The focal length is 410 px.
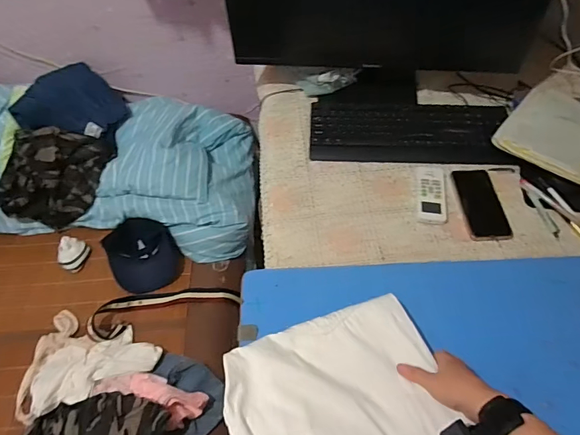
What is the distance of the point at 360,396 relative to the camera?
0.532 meters

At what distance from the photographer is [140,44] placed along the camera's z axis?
125.0cm

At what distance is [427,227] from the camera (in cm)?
77.6

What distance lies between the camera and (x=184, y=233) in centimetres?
110.5

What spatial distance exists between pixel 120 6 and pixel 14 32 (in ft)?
1.060

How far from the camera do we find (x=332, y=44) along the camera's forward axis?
3.296 feet

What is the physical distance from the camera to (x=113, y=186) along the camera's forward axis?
1.134 meters

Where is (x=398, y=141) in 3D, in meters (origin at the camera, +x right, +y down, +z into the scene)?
(0.235, -0.165, 0.883)

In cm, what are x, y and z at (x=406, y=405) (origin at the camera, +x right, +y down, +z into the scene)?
(15.1, 24.5, 53.0)

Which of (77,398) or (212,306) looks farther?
(212,306)

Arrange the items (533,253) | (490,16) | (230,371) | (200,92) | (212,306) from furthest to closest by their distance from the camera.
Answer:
(200,92), (212,306), (490,16), (533,253), (230,371)

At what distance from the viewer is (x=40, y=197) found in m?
1.135

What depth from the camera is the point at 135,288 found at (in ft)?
3.527

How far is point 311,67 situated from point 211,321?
694 mm

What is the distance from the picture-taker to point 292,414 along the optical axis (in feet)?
1.670

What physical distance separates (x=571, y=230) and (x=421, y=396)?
1.550 feet

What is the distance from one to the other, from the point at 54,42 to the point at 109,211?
54.9 centimetres

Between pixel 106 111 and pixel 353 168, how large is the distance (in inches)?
30.15

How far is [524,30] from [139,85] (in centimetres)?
110.9

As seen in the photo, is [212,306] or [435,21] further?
[212,306]

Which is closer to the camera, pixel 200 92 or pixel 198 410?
pixel 198 410

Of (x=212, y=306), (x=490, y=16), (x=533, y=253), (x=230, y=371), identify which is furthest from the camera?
(x=212, y=306)

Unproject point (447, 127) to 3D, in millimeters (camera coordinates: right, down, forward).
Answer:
(346, -197, 894)
